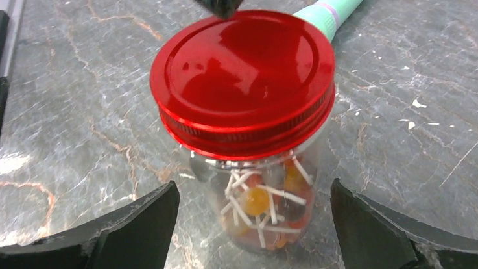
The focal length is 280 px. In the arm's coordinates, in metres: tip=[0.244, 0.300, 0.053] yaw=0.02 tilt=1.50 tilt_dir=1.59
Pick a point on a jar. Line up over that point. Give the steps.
Jar: pixel (241, 76)
Where the gripper would land: (253, 187)
Error right in the picture ≈ 0.002 m
Error up in the picture ≈ 0.000 m
Picture right, in the arm's axes = (cos(yaw), sin(yaw)) = (cos(0.02), sin(0.02)) = (1.000, 0.020)
Picture up, in the arm's axes = (-sin(yaw), cos(yaw)) = (-0.020, 1.000)
Move = error right × picture right + error up × picture up = 0.002 × (1.000, 0.020) + 0.000 × (-0.020, 1.000) = (0.002, 0.000) m
New position = tip + move = (0.244, 0.300) + (0.002, 0.000) = (0.246, 0.300) m
Length of the move = √(0.002² + 0.000²) = 0.002 m
Lined up already (within 0.02 m)? 0.002 < 0.02, so yes
